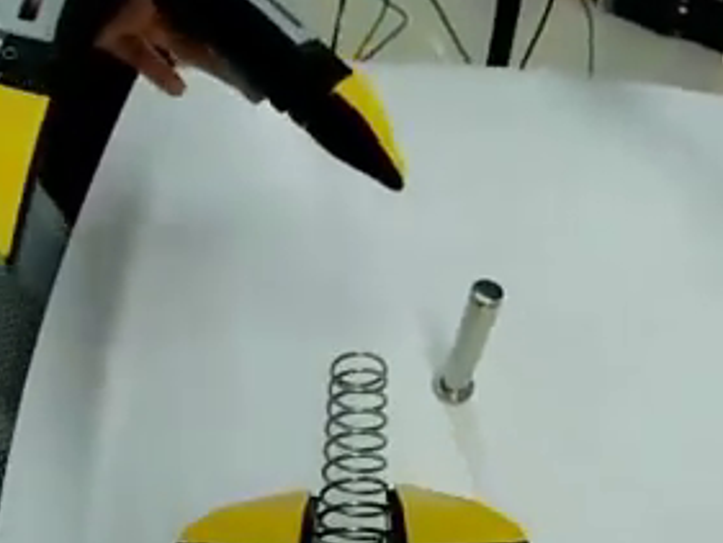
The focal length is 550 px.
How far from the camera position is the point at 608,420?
0.697 ft

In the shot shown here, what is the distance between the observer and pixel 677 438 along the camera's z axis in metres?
0.205

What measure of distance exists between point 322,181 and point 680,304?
0.740 feet

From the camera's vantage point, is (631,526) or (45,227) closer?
(631,526)

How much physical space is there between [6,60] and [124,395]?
136 mm

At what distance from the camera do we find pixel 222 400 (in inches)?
8.12

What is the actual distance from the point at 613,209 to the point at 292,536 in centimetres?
32.0

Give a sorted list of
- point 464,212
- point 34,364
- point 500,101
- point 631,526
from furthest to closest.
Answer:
point 500,101, point 464,212, point 34,364, point 631,526

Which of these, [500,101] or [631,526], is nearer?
[631,526]

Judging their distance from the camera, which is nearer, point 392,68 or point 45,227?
point 45,227

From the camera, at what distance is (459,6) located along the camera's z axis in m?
3.198

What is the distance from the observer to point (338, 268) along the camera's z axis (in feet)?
0.888

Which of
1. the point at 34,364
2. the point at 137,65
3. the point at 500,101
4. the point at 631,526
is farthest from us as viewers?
the point at 500,101

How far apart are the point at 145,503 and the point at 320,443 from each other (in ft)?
0.224

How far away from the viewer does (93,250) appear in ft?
0.867

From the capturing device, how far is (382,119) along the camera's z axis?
213mm

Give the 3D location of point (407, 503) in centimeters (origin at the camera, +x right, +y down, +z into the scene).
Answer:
(0.9, 4.5, 9.9)

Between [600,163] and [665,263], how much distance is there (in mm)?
118

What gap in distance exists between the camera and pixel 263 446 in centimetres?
19.3

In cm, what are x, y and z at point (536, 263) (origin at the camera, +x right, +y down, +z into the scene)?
(9.6, -0.4, 28.8)

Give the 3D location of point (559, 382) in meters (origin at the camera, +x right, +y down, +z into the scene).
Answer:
(0.088, 0.049, 0.227)

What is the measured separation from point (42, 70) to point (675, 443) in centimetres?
27.5

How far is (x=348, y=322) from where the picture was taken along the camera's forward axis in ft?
0.799
